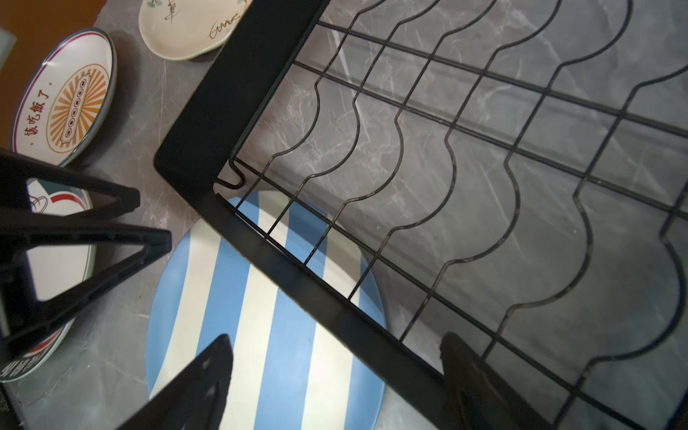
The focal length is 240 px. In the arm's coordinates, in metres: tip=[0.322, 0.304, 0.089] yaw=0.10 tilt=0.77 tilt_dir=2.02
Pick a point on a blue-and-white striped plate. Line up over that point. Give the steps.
Blue-and-white striped plate: at (302, 384)
Spot straight below the gripper: (372, 317)
Error right in the image: about -0.052 m
Error up in the image: about -0.045 m
Image right, in the arm's axes = (cos(yaw), sin(yaw)) = (cos(0.10), sin(0.10)) = (0.995, 0.100)
Image up, in the arm's axes = (-sin(yaw), cos(yaw)) = (-0.100, 0.995)
Move = error right * image right + error up * image up = -0.052 * (0.995, 0.100) + (-0.045) * (-0.100, 0.995) = (-0.047, -0.050) m
Goal = tip + move = (0.322, 0.304) + (-0.047, -0.050) = (0.275, 0.254) m
Distance to move = sqrt((-0.047)^2 + (-0.050)^2) = 0.069 m
Lined up before the move (within 0.02 m)? 0.069 >= 0.02, so no
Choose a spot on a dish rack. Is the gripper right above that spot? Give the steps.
Dish rack: at (197, 156)
Spot straight below the gripper: (372, 317)
Error right in the image: about -0.142 m
Error up in the image: about 0.117 m
Image right, in the arm's axes = (cos(yaw), sin(yaw)) = (cos(0.10), sin(0.10)) = (0.995, 0.100)
Image up, in the arm's axes = (-sin(yaw), cos(yaw)) = (-0.100, 0.995)
Move = error right * image right + error up * image up = -0.142 * (0.995, 0.100) + 0.117 * (-0.100, 0.995) = (-0.153, 0.102) m
Goal = tip + move = (0.322, 0.304) + (-0.153, 0.102) = (0.169, 0.406) m
Distance to move = sqrt((-0.153)^2 + 0.102^2) = 0.184 m
Lined up (within 0.02 m)? 0.184 >= 0.02, so no
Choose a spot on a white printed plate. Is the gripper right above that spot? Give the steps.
White printed plate: at (182, 27)
Spot straight below the gripper: (372, 317)
Error right in the image: about -0.220 m
Error up in the image: about 0.294 m
Image right, in the arm's axes = (cos(yaw), sin(yaw)) = (cos(0.10), sin(0.10)) = (0.995, 0.100)
Image up, in the arm's axes = (-sin(yaw), cos(yaw)) = (-0.100, 0.995)
Move = error right * image right + error up * image up = -0.220 * (0.995, 0.100) + 0.294 * (-0.100, 0.995) = (-0.248, 0.271) m
Goal = tip + move = (0.322, 0.304) + (-0.248, 0.271) = (0.074, 0.575) m
Distance to move = sqrt((-0.248)^2 + 0.271^2) = 0.367 m
Lined up (within 0.02 m)? 0.367 >= 0.02, so no
